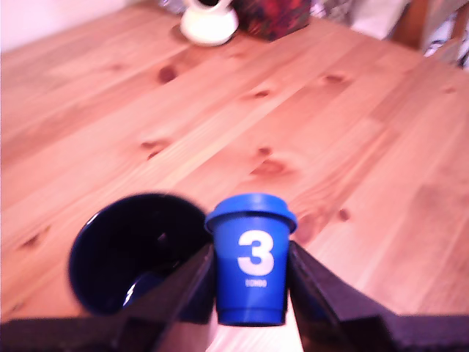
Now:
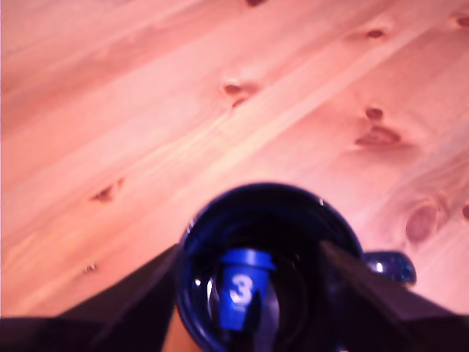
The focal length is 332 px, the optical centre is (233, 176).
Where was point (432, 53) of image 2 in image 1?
[307, 103]
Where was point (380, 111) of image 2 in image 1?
[269, 149]
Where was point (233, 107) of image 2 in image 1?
[148, 159]
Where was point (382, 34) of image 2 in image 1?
[268, 93]
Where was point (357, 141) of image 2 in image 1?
[251, 173]
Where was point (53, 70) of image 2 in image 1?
out of view
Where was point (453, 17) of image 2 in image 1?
[321, 76]
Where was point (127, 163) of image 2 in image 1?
[54, 214]
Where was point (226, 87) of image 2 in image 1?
[142, 144]
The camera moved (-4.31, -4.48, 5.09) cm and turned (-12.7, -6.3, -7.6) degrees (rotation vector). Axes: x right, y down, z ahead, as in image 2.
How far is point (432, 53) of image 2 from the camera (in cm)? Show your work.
In image 1: (307, 103)
Lens distortion: small
Corrected for the turn = (307, 103) rotated by (12.7, 6.3, 7.6) degrees = (369, 31)
Shift in x = 369 − 432 = -63 px
Pixels from centre = 369 − 233 = 136 px
Depth = (focal length × move right − pixels from centre × move ahead) / shift = (332 × (-4.31) − 136 × 5.09) / (-63) = (-1430.92 − 692.24) / (-63) = -2123.16 / (-63) = 33.7 cm
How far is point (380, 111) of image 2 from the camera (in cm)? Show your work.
In image 1: (269, 149)
Lens distortion: small
Corrected for the turn = (269, 149) rotated by (12.7, 6.3, 7.6) degrees = (318, 79)
Shift in x = 318 − 380 = -62 px
Pixels from centre = 318 − 233 = 85 px
Depth = (focal length × move right − pixels from centre × move ahead) / shift = (332 × (-4.31) − 85 × 5.09) / (-62) = (-1430.92 − 432.65) / (-62) = -1863.57 / (-62) = 30.1 cm
